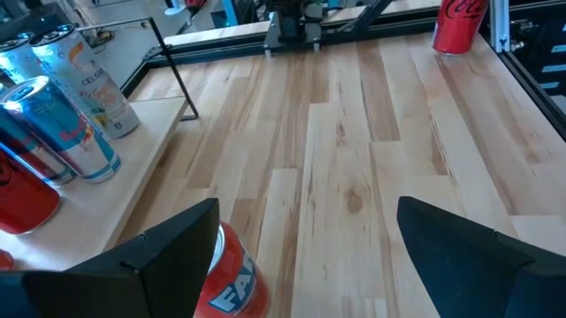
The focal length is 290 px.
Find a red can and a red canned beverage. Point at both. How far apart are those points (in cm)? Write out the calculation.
Red can: at (462, 12), depth ≈ 44.6 cm
Red canned beverage: at (28, 198), depth ≈ 33.2 cm
Offset in the image plane ≈ 64.3 cm
Depth offset = 44.6 − 33.2 = 11.4 cm
Straight-line distance = √(offset in the image plane² + depth offset²) = √(64.3² + 11.4²) = 65.3 cm
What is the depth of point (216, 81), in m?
0.613
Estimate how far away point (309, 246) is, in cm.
31.8
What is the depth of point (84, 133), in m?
0.348
